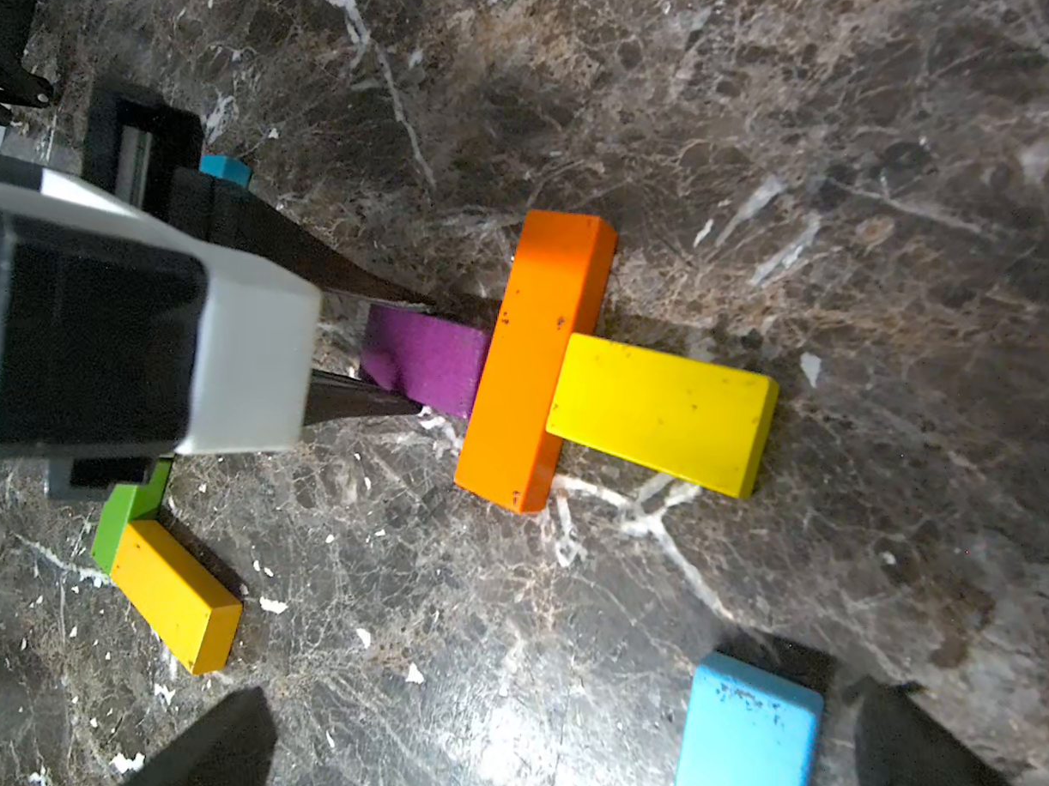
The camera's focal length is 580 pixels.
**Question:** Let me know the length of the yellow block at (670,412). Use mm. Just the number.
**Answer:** 61

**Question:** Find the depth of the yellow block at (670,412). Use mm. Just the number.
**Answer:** 157

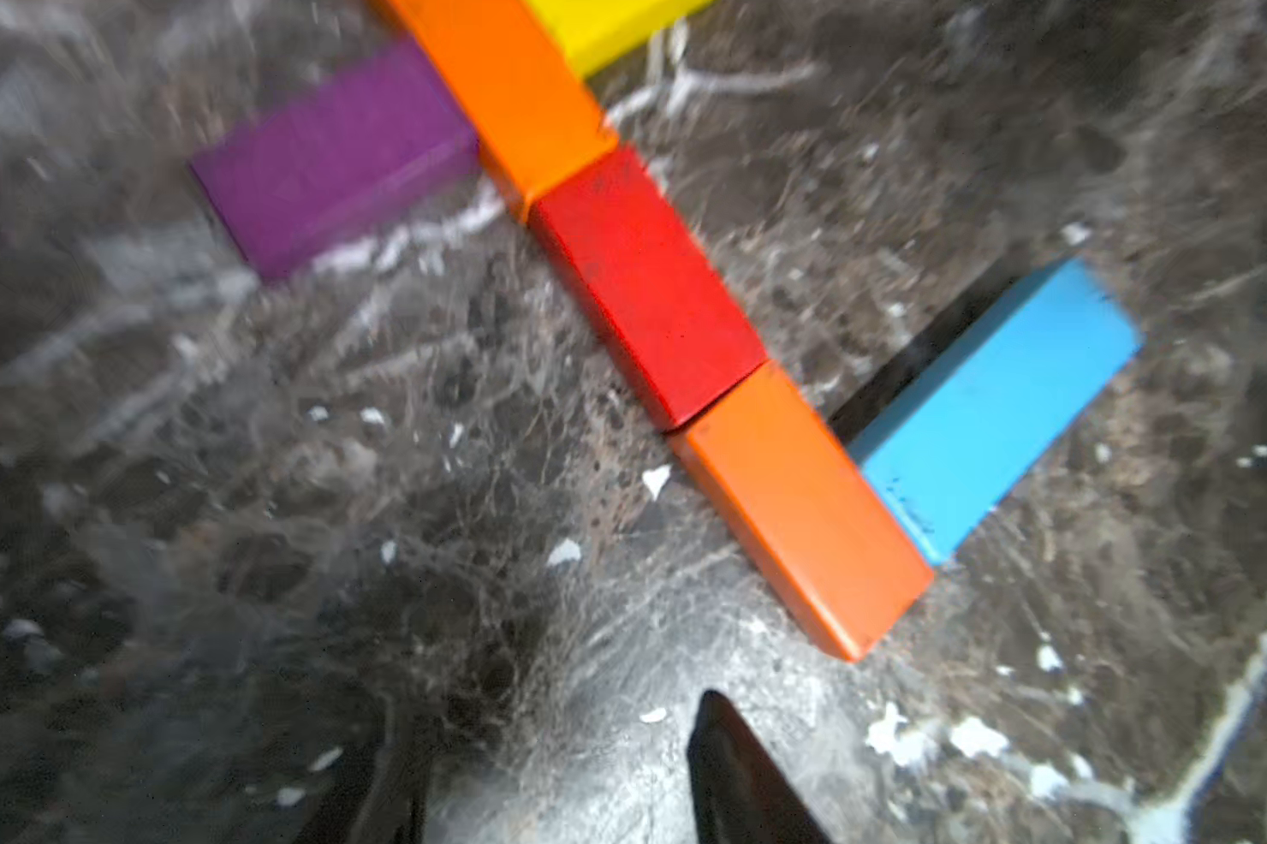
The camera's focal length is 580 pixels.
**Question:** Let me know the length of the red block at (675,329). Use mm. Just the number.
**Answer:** 60

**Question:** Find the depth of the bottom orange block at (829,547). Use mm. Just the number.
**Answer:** 132

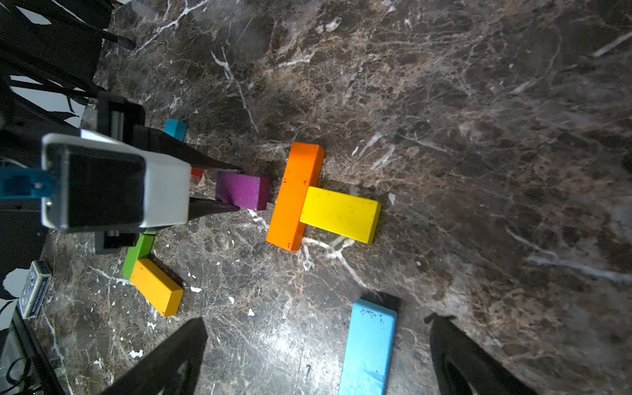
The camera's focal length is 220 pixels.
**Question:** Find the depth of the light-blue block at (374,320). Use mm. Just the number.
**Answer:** 149

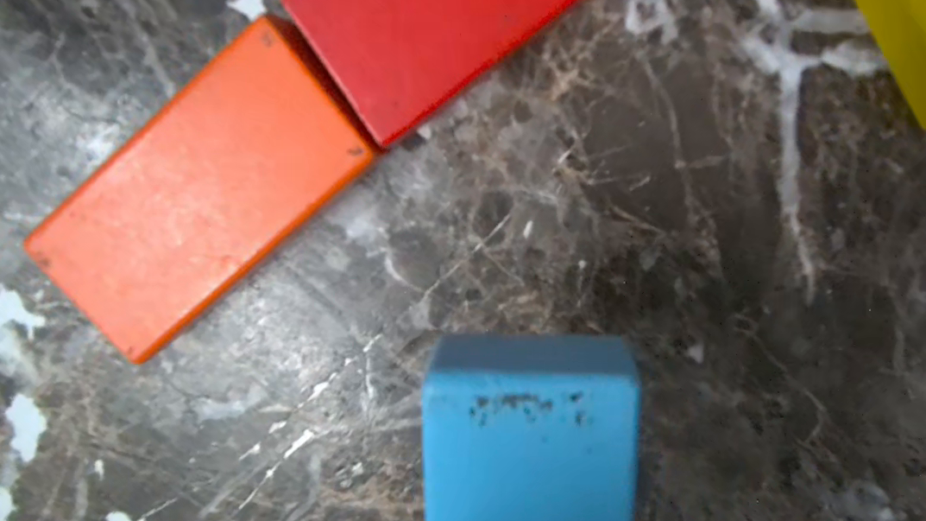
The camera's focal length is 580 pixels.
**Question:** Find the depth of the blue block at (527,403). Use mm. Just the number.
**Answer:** 75

